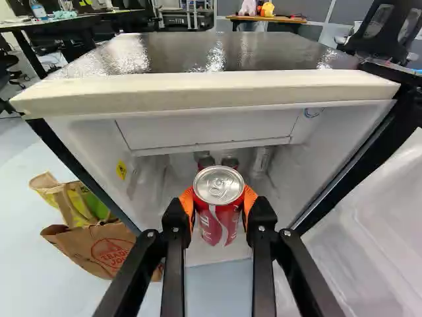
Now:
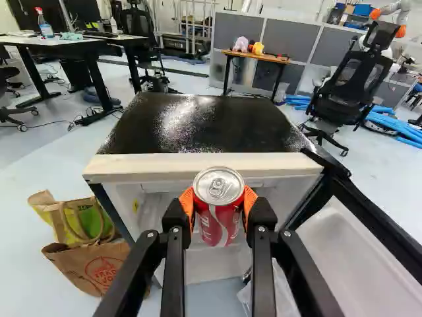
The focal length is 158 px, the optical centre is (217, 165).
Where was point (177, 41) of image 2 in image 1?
[178, 17]
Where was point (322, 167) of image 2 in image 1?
[398, 85]
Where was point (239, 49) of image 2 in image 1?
[246, 13]
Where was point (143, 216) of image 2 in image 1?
[137, 186]
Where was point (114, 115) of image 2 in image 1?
hidden
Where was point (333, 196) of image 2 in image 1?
[417, 129]
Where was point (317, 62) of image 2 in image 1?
[336, 21]
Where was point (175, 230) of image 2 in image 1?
on the gripper
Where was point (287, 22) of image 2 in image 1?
out of view
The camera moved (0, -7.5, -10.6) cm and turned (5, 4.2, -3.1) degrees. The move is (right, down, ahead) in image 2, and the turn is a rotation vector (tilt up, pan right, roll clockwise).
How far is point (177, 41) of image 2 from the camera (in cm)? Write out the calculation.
Same point in image 1: (178, 17)
Lens distortion: small
With the camera's turn undone = (178, 17) rotated by (-5, -4.2, 3.1) degrees = (176, 37)
Disparity in y = 37 - 41 = -4 px, too small to triangulate
Depth ≈ 474.0 cm
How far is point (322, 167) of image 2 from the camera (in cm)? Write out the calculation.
Same point in image 1: (398, 85)
Lens distortion: too large to triangulate
Depth ≈ 31.5 cm
